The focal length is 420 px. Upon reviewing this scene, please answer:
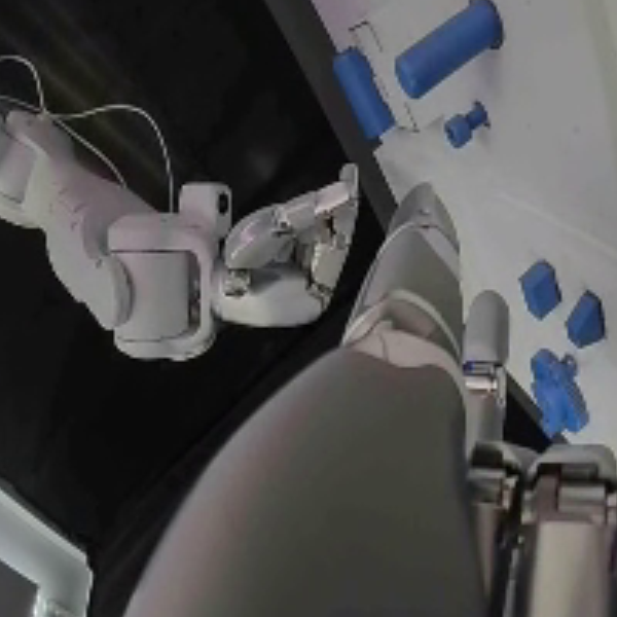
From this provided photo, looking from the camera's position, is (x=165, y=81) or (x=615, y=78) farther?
(x=165, y=81)

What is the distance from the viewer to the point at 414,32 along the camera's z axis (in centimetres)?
21.1

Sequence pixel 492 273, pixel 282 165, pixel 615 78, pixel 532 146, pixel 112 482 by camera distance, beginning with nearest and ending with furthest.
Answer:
pixel 615 78 < pixel 532 146 < pixel 492 273 < pixel 282 165 < pixel 112 482

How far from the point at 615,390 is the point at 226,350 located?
1.198m

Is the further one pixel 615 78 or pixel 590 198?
pixel 590 198

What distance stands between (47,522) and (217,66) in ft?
4.698

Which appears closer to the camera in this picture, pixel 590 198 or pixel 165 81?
pixel 590 198

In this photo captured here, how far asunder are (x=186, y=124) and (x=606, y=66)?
3.404 ft

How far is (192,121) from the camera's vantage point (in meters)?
1.016

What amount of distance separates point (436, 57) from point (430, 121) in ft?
0.366

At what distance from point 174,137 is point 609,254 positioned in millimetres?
1033

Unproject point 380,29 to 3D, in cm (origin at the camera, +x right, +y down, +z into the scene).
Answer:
(3.7, -13.2, 22.8)

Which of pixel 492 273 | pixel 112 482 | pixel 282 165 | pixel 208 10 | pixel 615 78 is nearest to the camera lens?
pixel 615 78

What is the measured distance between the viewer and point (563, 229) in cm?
16.9

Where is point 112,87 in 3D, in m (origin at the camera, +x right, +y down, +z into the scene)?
(-0.471, -0.427, 0.928)

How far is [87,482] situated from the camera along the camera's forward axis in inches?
54.72

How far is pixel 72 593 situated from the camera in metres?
1.361

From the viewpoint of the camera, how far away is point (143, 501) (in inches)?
57.50

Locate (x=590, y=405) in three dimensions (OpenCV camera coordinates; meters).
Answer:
(0.188, 0.047, 0.234)

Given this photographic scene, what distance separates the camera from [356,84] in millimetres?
299

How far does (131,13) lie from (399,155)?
835mm

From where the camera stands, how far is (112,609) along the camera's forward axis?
126.7cm

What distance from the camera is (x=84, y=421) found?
1279 mm
